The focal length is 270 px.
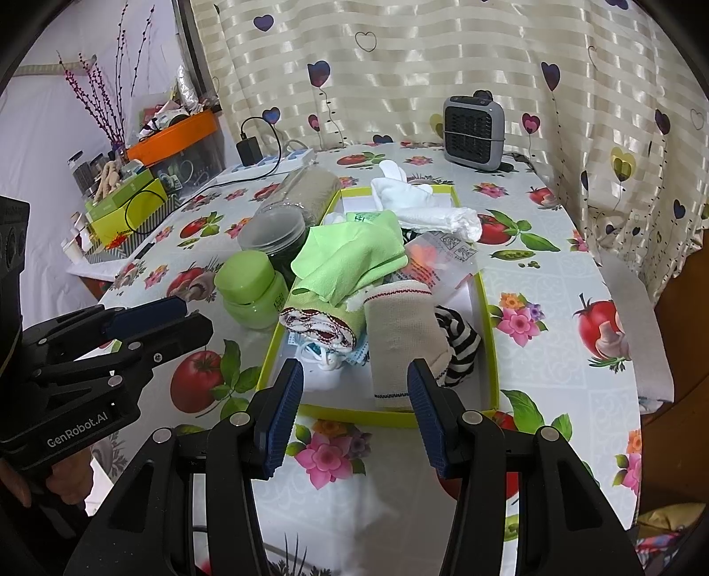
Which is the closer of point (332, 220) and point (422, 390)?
point (422, 390)

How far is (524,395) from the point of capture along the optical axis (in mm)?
158

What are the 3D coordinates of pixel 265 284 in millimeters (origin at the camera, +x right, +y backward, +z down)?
(-71, -213, -10)

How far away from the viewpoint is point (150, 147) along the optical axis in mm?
498

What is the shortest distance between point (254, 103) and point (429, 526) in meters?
0.81

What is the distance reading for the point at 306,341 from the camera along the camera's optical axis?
0.19m

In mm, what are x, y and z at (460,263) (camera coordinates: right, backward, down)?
(86, -205, -27)

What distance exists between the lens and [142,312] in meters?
0.13

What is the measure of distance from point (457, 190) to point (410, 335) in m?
0.32

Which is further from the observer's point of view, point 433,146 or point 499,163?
point 433,146

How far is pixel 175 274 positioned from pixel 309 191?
237mm

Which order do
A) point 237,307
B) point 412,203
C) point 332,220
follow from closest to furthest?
point 237,307
point 332,220
point 412,203

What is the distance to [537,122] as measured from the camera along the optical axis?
0.40 m

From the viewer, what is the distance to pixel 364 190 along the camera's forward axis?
336 millimetres

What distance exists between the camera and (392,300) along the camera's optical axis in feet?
0.50

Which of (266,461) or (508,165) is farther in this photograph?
(508,165)

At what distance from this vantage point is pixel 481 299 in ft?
0.62

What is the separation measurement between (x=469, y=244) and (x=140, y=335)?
0.796 ft

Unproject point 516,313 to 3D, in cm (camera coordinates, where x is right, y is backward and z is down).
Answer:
(14.2, -20.6, 1.4)

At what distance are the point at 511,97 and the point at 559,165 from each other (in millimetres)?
182

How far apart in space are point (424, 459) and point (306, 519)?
8.5 centimetres

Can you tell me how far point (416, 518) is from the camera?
4.70 inches

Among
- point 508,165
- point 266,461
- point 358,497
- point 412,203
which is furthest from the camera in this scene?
point 508,165
